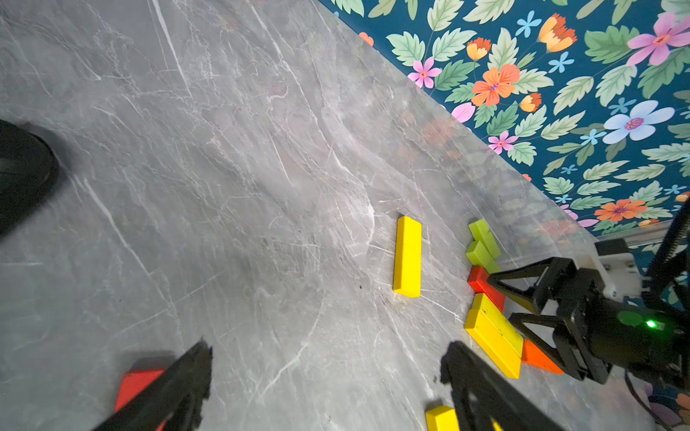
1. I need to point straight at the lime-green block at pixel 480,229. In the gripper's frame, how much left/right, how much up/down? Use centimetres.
Right 22.9 cm / down 9.9 cm
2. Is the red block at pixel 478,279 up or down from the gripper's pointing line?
Down
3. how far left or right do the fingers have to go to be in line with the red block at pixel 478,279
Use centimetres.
Right 20.4 cm
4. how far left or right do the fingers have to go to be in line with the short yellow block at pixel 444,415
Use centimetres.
Right 11.2 cm
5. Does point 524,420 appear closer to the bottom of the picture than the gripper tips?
Yes
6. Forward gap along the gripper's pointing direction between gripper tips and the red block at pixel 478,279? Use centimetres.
20.5 cm
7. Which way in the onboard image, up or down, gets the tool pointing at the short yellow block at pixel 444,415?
Down
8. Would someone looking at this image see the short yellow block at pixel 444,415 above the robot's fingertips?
No
